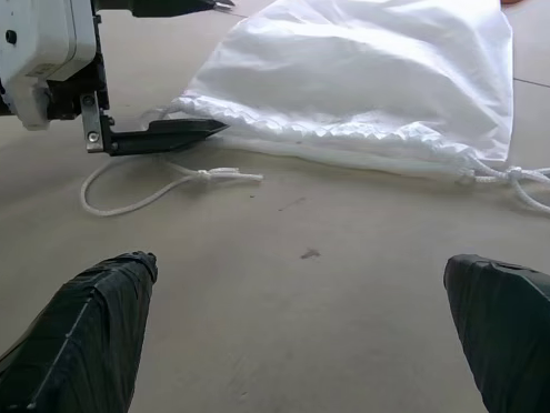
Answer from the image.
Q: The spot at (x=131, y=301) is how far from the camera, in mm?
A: About 84 millimetres.
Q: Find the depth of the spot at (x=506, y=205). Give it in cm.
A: Looks like 23.3 centimetres.
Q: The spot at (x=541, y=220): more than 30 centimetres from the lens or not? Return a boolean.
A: False
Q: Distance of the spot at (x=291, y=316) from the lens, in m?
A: Its depth is about 0.183 metres.
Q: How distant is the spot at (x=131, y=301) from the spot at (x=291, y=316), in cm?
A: Estimated: 10.9 centimetres.
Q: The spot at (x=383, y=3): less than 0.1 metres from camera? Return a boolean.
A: False
